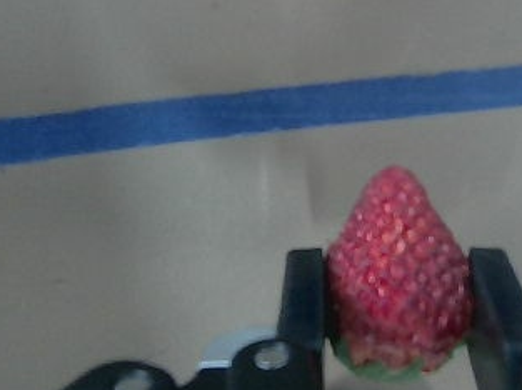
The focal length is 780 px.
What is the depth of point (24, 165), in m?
0.155
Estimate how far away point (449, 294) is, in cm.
14.3
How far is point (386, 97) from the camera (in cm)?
16.5
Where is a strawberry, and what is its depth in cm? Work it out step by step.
Position in the image: (401, 295)
Endpoints: (385, 171), (410, 373)
Size in pixels = sqrt((410 - 385)**2 + (373 - 171)**2) = 204 px
Physical size ~ 4.0 cm
Depth = focal length * physical size / size in pixels = 780 * 4.0 / 204 = 15.3 cm
